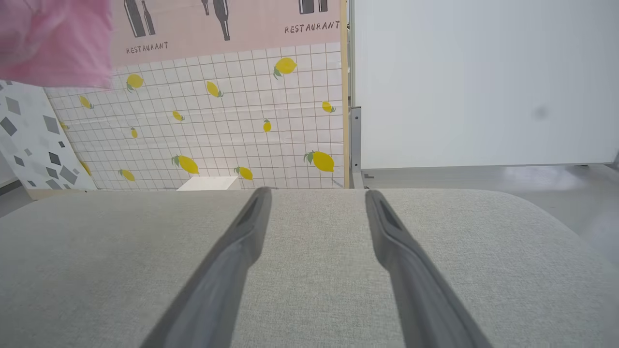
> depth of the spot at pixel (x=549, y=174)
0.984 meters
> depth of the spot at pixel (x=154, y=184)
1.081 meters
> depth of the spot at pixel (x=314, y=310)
0.224 meters
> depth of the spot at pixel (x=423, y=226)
0.317 meters
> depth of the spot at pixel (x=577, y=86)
0.806 meters
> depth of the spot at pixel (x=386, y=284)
0.240 meters
